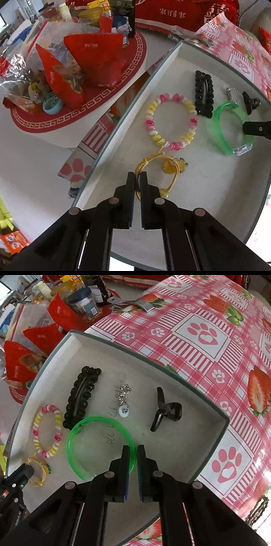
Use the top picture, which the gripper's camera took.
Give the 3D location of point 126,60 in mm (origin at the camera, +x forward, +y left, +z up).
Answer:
(425, 36, 281)

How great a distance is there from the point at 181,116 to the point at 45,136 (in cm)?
44.2

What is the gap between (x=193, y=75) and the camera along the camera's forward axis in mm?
169

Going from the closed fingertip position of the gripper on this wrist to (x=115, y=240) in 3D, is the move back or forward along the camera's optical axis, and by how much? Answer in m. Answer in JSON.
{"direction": "back", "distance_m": 0.020}

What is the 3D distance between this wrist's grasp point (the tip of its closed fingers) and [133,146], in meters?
0.032

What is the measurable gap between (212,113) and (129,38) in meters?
0.563

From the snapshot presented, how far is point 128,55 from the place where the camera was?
44.3cm

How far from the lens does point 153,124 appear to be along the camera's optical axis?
142mm

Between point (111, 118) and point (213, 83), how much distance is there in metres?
0.164

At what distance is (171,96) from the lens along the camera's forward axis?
0.152m

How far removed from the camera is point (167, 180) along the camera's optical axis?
12.7 centimetres

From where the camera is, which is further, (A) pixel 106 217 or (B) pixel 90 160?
(B) pixel 90 160

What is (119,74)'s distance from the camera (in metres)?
0.373

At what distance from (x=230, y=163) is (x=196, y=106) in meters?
0.089

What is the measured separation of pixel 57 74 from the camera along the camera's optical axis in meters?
0.245

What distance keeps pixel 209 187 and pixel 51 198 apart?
50.7cm

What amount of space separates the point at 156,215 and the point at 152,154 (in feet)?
0.243

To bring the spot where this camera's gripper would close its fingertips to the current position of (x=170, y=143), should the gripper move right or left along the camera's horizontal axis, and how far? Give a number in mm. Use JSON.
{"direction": "right", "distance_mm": 35}

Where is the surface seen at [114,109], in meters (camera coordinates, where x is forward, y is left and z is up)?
(0.138, 0.023, 0.029)

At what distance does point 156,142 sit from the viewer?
0.452 ft

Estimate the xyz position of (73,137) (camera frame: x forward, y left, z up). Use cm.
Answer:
(37.1, 19.3, -0.6)

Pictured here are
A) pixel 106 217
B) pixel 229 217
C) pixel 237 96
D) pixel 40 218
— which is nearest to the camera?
pixel 106 217

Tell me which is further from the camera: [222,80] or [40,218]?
[40,218]

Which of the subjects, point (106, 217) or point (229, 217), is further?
point (229, 217)

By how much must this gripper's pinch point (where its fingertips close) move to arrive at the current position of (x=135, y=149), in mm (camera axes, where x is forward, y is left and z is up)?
(11, 2, 27)

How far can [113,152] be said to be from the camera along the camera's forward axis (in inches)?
5.25

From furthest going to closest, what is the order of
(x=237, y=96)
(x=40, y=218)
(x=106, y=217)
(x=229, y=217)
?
(x=40, y=218) > (x=237, y=96) > (x=229, y=217) > (x=106, y=217)
